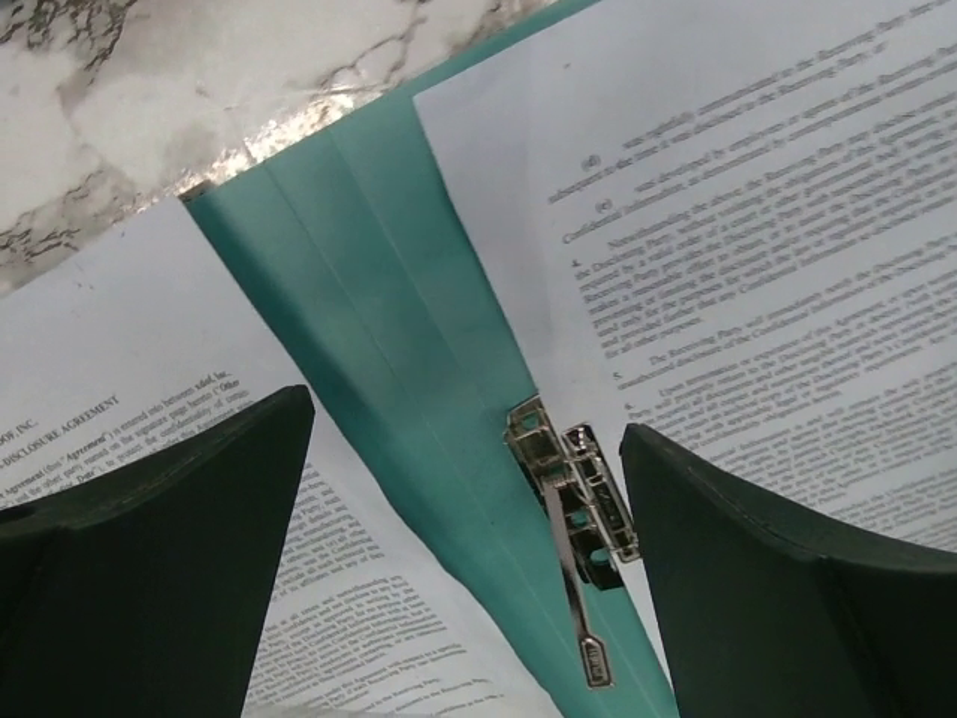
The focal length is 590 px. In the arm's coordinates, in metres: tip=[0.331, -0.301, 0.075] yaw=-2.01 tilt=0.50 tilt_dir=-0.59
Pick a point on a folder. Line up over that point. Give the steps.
Folder: pixel (340, 235)
Where the gripper would land: (451, 366)
Gap right in the image ≈ -0.032 m
Gap up in the image ≈ 0.044 m
Image right, in the arm's axes = (cos(yaw), sin(yaw)) = (cos(-2.01), sin(-2.01)) = (-0.425, -0.905)
Image up, in the arm's axes = (-sin(yaw), cos(yaw)) = (0.905, -0.425)
Move = gap right * image right + gap up * image up = -0.032 * (-0.425, -0.905) + 0.044 * (0.905, -0.425) = (0.053, 0.010) m
Goal = tip + move = (0.331, -0.301) + (0.053, 0.010) = (0.384, -0.291) m
Distance to move = sqrt(0.053^2 + 0.010^2) = 0.054 m
Lined up to begin with (within 0.02 m)? 0.054 >= 0.02, so no
